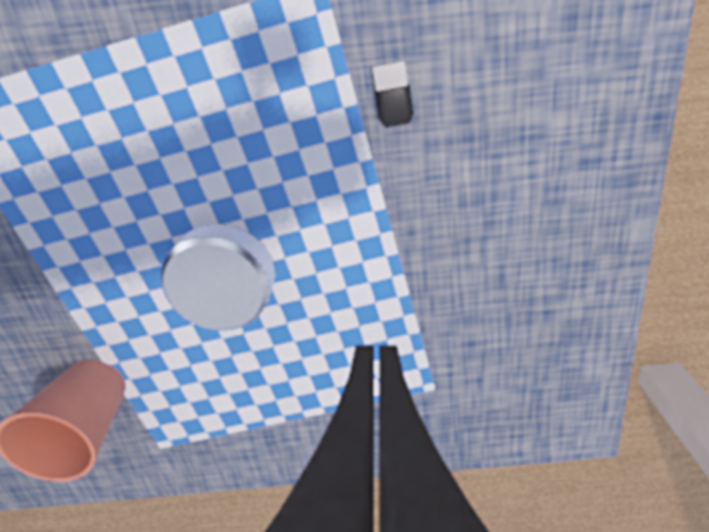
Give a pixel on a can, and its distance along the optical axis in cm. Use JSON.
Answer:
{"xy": [218, 277], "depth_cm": 38.6}

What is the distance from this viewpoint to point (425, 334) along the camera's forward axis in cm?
44.6

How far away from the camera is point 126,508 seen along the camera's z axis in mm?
1853

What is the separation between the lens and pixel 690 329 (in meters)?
1.42

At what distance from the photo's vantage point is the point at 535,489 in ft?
5.75

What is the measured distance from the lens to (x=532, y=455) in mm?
511

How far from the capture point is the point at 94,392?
17.12 inches

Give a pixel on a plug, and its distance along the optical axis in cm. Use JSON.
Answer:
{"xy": [392, 94], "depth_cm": 33.8}

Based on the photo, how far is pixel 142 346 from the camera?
1.516 ft

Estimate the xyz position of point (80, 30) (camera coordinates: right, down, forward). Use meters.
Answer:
(-0.185, -0.159, 0.345)

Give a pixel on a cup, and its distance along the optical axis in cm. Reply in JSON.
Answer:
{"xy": [68, 403], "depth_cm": 41.1}

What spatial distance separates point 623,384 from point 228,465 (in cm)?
42.1

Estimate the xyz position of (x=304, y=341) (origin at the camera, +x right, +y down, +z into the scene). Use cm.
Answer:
(-4.5, 7.0, 45.3)

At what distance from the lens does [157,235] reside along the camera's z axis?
41.1cm
